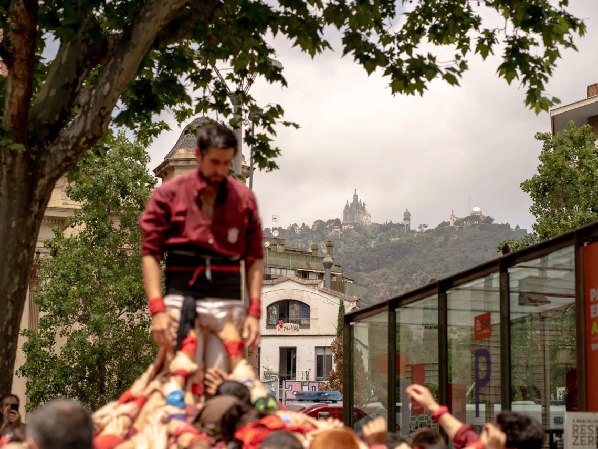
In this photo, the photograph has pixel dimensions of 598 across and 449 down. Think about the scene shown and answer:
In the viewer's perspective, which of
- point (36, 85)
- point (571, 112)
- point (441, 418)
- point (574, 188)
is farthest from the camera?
point (571, 112)

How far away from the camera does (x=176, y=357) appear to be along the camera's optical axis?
561 cm

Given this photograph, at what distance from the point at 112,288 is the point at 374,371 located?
13552 millimetres

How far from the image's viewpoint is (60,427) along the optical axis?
317cm

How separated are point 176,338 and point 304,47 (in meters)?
6.24

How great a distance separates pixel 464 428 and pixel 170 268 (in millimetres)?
2022

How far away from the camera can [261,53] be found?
1229cm

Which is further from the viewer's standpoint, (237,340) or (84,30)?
(84,30)

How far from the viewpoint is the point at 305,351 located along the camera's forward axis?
7850 centimetres

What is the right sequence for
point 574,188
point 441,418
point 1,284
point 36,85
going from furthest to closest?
point 574,188
point 36,85
point 1,284
point 441,418

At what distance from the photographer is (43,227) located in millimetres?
37737

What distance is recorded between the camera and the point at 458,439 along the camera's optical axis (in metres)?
5.06

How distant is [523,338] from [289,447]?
346 inches

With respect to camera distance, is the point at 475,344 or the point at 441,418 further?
the point at 475,344

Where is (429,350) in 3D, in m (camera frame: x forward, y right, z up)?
(15.38, 2.09, -2.02)

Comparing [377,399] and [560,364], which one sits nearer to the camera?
[560,364]

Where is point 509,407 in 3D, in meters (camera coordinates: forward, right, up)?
(12.08, 2.66, -2.30)

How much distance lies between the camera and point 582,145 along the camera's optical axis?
33.2 meters

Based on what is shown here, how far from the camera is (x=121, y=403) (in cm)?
562

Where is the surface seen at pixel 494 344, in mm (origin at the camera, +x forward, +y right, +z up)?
(12770, 2603, -1599)

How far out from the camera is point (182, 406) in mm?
5408

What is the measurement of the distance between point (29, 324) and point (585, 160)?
2156 centimetres

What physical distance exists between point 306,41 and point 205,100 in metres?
2.47
